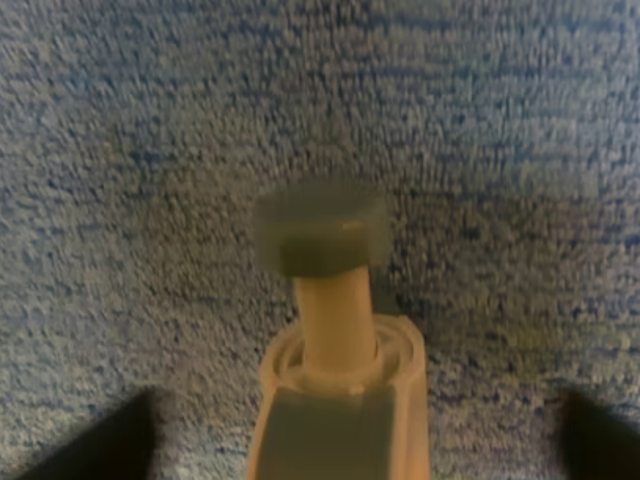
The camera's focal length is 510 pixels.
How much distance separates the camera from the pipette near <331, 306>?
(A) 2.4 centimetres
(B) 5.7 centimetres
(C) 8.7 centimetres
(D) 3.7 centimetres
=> (C) 8.7 centimetres
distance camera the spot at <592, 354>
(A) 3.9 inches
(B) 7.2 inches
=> (A) 3.9 inches
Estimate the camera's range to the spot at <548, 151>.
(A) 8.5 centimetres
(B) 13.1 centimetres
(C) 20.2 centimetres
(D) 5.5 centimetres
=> (A) 8.5 centimetres
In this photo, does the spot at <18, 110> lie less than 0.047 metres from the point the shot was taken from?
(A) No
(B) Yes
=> (A) No
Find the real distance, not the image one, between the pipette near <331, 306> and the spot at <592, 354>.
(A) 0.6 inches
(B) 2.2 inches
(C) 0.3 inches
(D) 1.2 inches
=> (B) 2.2 inches
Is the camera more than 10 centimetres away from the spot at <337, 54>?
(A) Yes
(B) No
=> (B) No
